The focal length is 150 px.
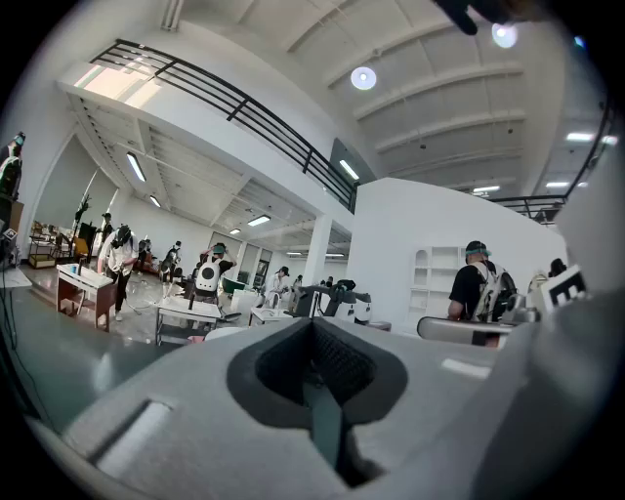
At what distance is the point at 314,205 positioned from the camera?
251.8cm

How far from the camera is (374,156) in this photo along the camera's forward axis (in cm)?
469.2

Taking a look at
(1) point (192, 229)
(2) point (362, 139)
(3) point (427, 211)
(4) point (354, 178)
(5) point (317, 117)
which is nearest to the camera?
(3) point (427, 211)

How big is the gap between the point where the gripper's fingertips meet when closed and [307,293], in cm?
174.4

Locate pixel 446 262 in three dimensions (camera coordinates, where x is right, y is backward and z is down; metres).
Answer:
(1.998, -1.744, 0.224)

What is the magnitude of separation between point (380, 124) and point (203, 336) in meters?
6.74

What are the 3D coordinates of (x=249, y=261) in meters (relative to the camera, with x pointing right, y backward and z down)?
(-2.696, -6.067, 0.607)

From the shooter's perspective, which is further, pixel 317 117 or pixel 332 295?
pixel 317 117

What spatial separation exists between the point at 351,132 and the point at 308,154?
7.347ft

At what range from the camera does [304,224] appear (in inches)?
155.00

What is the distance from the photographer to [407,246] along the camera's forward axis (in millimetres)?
2368

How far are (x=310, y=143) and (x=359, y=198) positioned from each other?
69.83 inches

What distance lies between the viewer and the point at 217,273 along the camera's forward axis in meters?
1.97

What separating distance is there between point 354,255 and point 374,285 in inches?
31.72

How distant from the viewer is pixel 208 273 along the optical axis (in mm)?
1861

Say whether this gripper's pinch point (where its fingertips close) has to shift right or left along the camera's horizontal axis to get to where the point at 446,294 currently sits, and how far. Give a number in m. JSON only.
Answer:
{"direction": "right", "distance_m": 1.899}

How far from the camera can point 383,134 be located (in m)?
4.13

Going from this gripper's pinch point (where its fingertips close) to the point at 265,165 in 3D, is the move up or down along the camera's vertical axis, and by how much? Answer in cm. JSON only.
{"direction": "up", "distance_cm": 119.9}

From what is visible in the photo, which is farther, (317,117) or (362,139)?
(362,139)

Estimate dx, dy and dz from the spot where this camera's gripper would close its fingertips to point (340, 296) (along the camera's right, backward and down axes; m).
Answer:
(0.233, -1.107, 0.369)

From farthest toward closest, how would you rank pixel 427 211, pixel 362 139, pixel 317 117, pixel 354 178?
pixel 354 178 > pixel 362 139 > pixel 317 117 > pixel 427 211

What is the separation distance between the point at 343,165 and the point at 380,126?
1.95 metres

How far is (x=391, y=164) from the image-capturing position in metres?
5.23

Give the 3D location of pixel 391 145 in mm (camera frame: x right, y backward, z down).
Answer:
(2831, -4323, -3638)

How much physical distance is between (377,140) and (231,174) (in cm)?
508.7

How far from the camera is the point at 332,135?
3.41 metres

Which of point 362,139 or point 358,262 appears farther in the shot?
point 362,139
